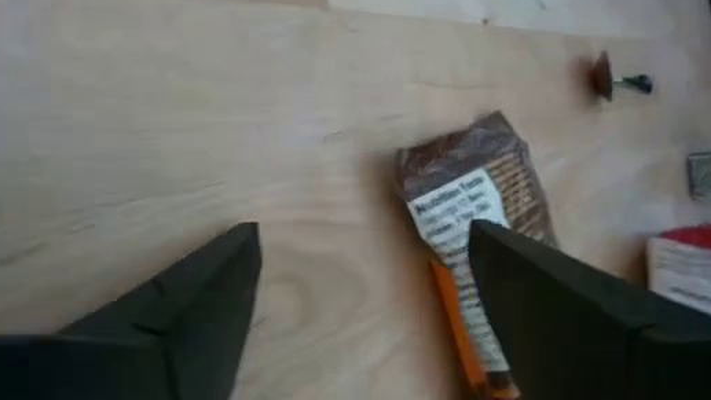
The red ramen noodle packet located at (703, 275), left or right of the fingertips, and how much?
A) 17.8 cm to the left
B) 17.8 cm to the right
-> B) 17.8 cm to the right
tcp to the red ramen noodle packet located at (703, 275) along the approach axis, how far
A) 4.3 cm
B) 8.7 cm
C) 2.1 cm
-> B) 8.7 cm
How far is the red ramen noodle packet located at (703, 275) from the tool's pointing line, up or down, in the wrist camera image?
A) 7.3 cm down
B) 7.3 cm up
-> A) 7.3 cm down
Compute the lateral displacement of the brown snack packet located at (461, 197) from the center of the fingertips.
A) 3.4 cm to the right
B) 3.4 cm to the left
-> A) 3.4 cm to the right
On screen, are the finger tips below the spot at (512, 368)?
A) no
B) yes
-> A) no
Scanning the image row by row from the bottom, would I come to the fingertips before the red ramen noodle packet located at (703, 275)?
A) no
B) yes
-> A) no
